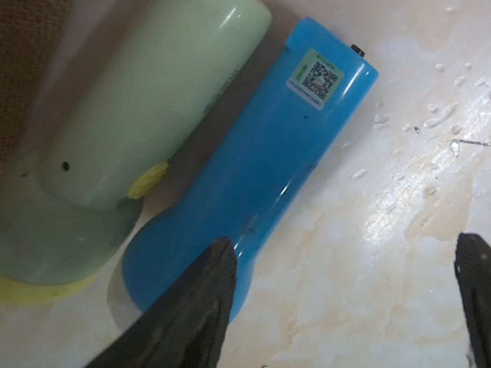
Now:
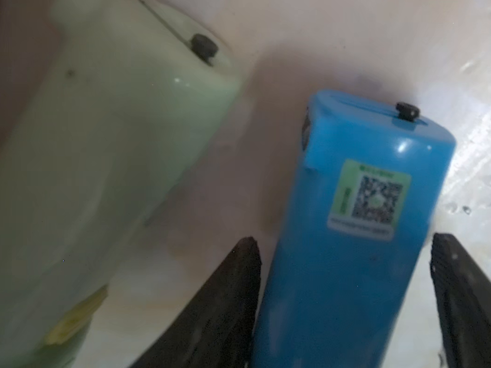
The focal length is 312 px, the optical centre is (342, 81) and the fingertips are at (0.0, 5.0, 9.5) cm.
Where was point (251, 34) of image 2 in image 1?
out of view
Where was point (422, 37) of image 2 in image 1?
[389, 4]
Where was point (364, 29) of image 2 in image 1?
out of view
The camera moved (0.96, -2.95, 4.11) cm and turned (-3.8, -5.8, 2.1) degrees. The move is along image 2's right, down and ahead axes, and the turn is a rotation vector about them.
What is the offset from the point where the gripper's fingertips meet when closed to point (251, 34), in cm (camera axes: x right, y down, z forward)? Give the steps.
Match in image 1: out of view, so can't triangulate
Depth by eye ≈ 9.0 cm
Right of the camera = (x − centre x) × depth ÷ focal length = (251 − 342) × 9.0 ÷ 312 = -2.6 cm
Down from the camera = (y − centre y) × depth ÷ focal length = (34 − 81) × 9.0 ÷ 312 = -1.4 cm
Offset = (right, down, depth) − fingertips = (-2.6, -1.4, 9.0) − (0.0, 5.0, 9.5) = (-2.6, -6.4, -0.5) cm
If I closed now, would that point be between the fingertips? no
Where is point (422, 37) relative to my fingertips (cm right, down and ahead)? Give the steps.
Match in image 1: (389, 4)
Lens distortion: small, but non-square pixels can throw off triangulation
Depth by eye ≈ 9.0 cm
Right of the camera = (x − centre x) × depth ÷ focal length = (422 − 342) × 9.0 ÷ 312 = 2.3 cm
Down from the camera = (y − centre y) × depth ÷ focal length = (37 − 81) × 9.0 ÷ 312 = -1.3 cm
Offset = (right, down, depth) − fingertips = (2.3, -1.3, 9.0) − (0.0, 5.0, 9.5) = (2.3, -6.3, -0.5) cm
If I closed now, would that point be between the fingertips? no
